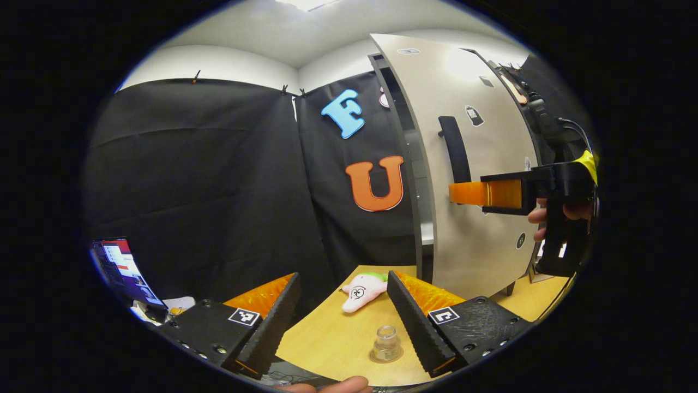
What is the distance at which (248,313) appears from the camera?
0.06 meters

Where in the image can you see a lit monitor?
(123, 267)

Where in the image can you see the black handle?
[455,150]

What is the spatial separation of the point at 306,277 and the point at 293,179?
2.110 feet

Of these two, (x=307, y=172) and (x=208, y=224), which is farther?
(x=307, y=172)

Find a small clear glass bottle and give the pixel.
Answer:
(387, 344)

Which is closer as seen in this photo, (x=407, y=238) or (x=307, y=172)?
(x=407, y=238)

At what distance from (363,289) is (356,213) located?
0.46 m

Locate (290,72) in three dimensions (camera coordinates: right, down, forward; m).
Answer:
(-0.517, -1.318, 1.147)

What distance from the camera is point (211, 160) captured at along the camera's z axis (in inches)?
24.33

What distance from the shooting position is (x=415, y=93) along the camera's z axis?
335 mm

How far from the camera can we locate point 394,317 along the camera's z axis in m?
0.44

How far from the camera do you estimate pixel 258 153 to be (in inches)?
31.57

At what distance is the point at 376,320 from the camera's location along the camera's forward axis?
448mm

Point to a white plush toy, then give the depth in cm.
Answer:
(360, 289), 56.1 cm

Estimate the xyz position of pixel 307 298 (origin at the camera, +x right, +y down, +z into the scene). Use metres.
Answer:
(-0.238, 0.696, 0.896)

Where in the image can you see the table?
(327, 338)

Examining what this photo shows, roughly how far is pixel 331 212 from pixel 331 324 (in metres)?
0.66

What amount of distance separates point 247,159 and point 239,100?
1.363 feet

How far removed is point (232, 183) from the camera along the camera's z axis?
704 mm

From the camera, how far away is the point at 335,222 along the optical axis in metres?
0.98

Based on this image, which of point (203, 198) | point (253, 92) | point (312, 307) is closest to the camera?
point (203, 198)

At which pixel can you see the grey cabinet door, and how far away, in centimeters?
(480,136), 28.9 centimeters
